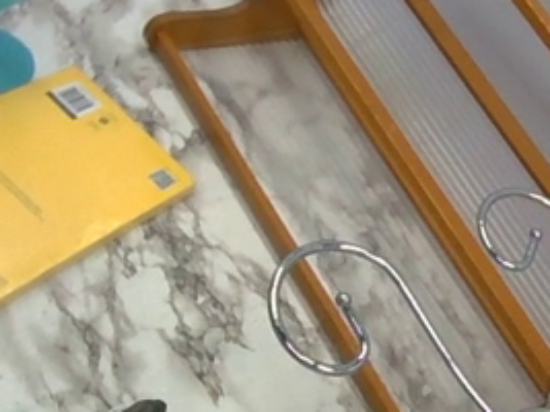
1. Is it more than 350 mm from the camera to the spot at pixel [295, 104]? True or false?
true
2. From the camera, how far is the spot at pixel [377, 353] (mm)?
687 mm
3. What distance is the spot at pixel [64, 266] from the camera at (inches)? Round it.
25 in
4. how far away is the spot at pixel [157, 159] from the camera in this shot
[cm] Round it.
72 cm
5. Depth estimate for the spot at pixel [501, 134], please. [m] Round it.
0.68 m
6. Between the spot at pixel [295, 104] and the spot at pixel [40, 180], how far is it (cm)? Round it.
28 cm
